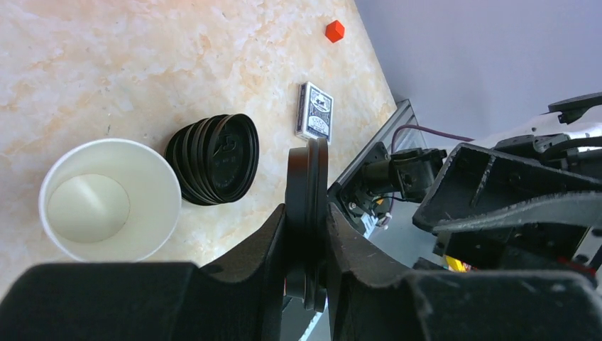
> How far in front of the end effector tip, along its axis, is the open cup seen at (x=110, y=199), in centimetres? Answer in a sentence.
Moving straight along its axis, the tool tip reaches the level of the open cup seen at (x=110, y=199) after 8 cm.
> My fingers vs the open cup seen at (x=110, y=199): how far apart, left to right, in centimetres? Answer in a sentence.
Seen from the wrist camera, the open cup seen at (x=110, y=199) is offset from the fingertips by 18 cm left.
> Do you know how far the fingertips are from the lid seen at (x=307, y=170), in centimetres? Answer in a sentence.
From the end effector fingertips to the lid seen at (x=307, y=170) it is 3 cm.
